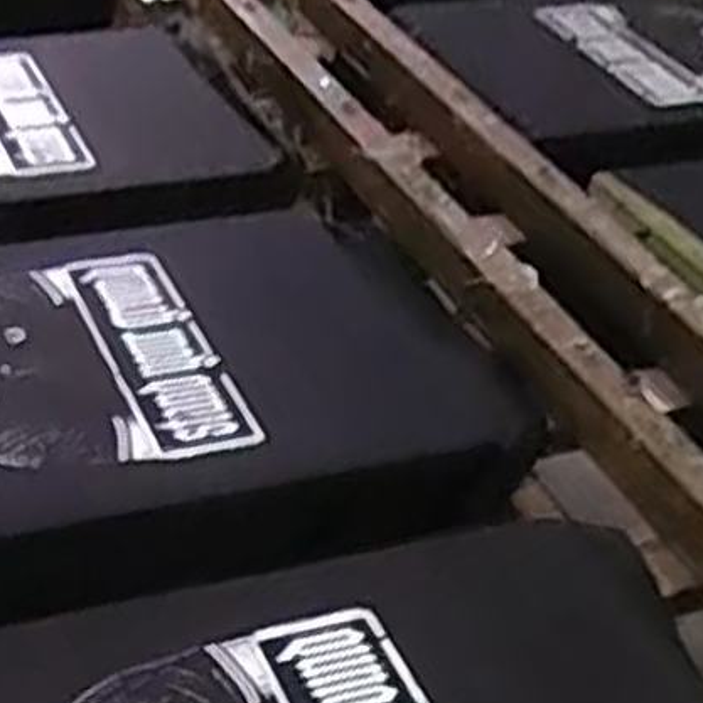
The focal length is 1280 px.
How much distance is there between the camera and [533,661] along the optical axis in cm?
95.7

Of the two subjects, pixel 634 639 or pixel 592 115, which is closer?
pixel 634 639

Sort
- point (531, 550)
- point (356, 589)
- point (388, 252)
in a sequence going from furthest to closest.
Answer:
point (388, 252)
point (531, 550)
point (356, 589)

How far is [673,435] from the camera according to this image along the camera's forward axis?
1050mm

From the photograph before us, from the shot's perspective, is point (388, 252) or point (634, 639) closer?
point (634, 639)

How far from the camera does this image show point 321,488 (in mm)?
1013

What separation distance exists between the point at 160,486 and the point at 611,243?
55.0 centimetres

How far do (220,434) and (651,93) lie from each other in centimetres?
95.9

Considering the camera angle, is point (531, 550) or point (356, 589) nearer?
point (356, 589)

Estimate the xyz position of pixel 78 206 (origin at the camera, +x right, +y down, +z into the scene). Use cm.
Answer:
(-27.7, -14.7, 130.5)

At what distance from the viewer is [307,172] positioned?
4.831 ft

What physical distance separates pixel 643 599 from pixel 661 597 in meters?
0.01

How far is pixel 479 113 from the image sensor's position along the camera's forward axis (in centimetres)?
150.4

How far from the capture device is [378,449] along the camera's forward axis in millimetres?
1038

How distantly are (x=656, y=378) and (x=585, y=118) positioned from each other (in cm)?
58.5

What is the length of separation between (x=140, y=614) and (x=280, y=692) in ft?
0.35

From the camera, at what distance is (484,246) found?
1234mm

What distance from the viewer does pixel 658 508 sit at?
102.1 cm

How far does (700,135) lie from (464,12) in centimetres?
40.0

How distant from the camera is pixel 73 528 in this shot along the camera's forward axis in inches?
36.23

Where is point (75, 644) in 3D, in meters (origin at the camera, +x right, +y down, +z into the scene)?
(-0.178, 0.189, 0.800)

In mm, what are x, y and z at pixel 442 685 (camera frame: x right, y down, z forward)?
(68, 244, 928)

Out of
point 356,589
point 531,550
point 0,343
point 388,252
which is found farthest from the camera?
point 388,252
